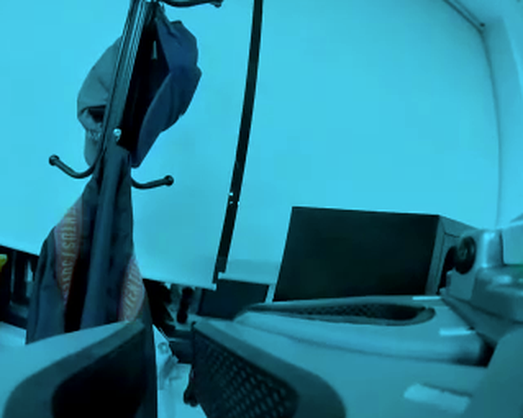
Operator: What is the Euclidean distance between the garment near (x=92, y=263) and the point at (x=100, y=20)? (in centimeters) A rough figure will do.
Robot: 90 centimetres
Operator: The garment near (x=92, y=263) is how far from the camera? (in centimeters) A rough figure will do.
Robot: 19 centimetres
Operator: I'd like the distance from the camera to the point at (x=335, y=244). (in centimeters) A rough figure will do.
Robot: 48 centimetres
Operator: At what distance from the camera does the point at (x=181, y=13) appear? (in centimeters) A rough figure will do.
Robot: 70 centimetres
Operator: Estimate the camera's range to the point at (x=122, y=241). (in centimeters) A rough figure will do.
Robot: 22 centimetres
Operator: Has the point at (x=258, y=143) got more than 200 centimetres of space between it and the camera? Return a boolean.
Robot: false
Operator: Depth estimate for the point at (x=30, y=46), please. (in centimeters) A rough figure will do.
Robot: 51 centimetres
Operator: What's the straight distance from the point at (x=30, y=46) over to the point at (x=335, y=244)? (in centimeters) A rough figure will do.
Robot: 110 centimetres
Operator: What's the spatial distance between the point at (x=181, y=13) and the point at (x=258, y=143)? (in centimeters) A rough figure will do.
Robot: 53 centimetres
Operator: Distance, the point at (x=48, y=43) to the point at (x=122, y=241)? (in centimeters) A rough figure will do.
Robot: 89 centimetres
